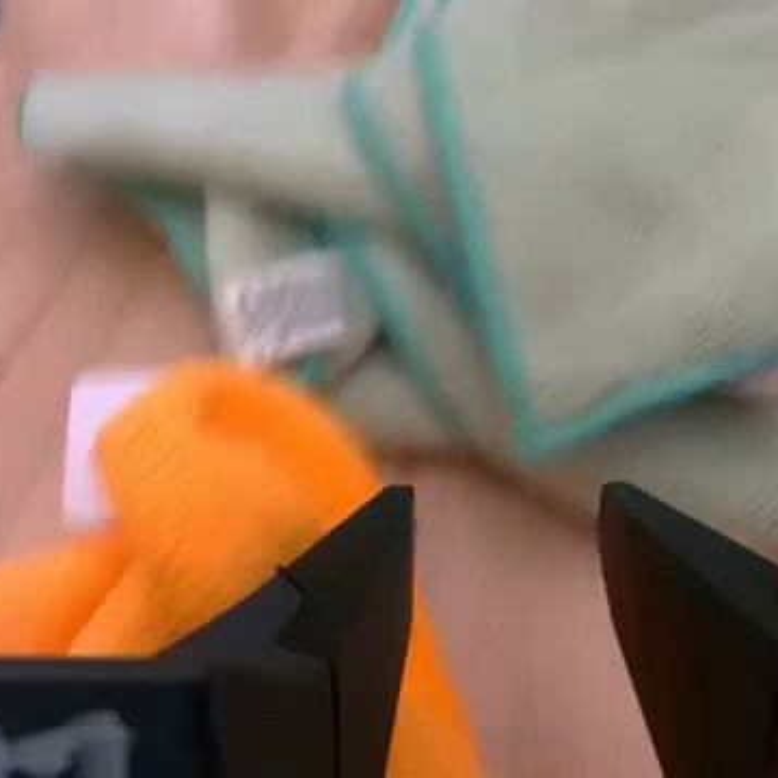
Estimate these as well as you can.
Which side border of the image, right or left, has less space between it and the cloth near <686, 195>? right
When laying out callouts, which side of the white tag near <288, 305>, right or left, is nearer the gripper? right
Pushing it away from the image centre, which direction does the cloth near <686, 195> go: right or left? right
